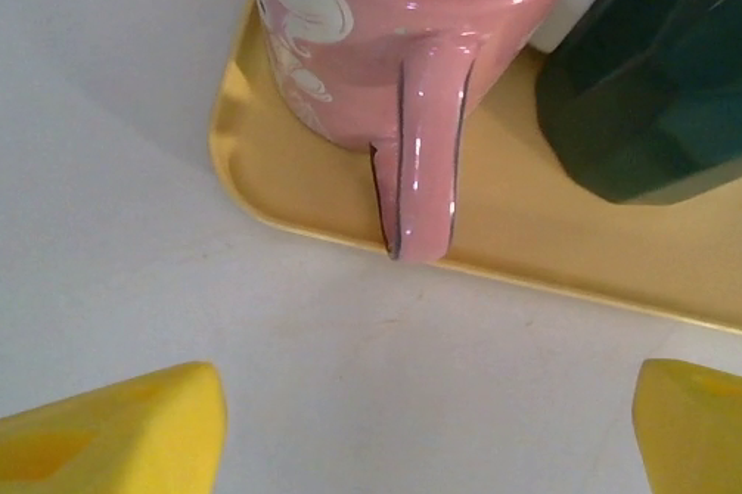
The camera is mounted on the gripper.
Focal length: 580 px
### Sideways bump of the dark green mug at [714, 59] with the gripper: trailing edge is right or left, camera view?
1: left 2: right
1

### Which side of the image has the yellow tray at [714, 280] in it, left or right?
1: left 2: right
2

